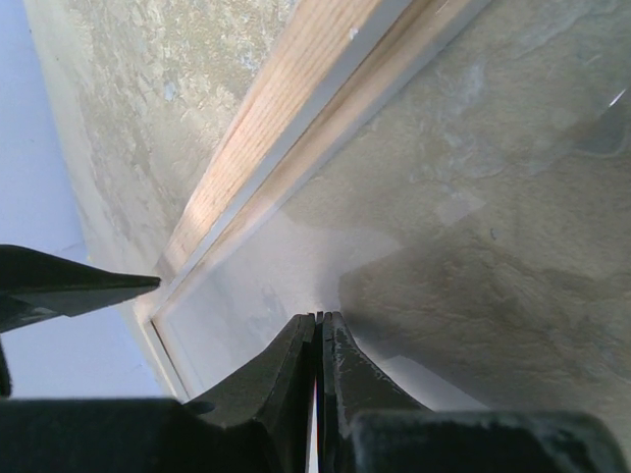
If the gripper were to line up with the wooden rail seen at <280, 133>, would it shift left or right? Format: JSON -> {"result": "left"}
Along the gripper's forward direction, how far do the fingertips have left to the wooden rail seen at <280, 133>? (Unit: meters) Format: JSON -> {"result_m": 0.035}
